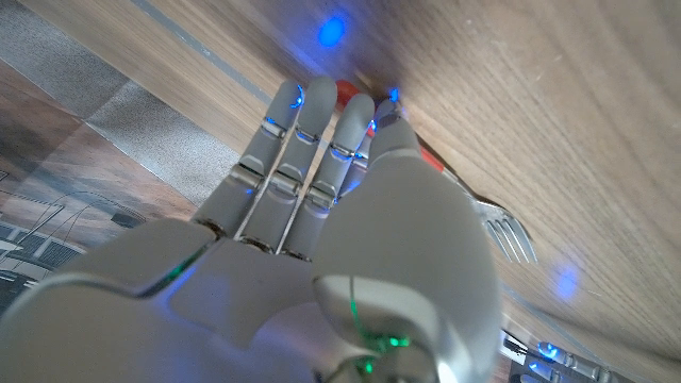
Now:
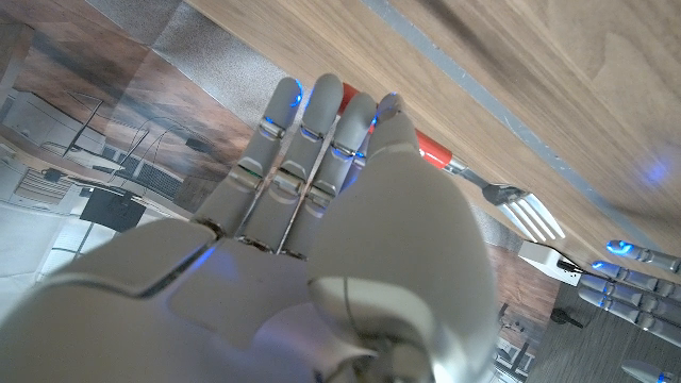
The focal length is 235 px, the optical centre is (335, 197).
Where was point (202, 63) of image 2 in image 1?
[143, 139]
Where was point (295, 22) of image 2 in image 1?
[236, 121]
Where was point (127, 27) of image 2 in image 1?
[61, 98]
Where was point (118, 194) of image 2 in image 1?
[7, 279]
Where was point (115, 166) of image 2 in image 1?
[9, 246]
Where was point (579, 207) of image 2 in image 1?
[509, 303]
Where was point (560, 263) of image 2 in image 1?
[506, 342]
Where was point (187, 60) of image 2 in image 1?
[126, 135]
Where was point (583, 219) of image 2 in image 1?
[516, 312]
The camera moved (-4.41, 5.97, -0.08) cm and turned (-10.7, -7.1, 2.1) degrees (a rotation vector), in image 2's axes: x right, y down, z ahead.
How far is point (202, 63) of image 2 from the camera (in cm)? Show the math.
In image 1: (143, 139)
Lens distortion: small, but non-square pixels can throw off triangulation
Estimated depth ≈ 40.1 cm
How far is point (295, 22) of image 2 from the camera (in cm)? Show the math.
In image 1: (236, 121)
Lens distortion: small, but non-square pixels can throw off triangulation
Estimated depth ≈ 29.2 cm
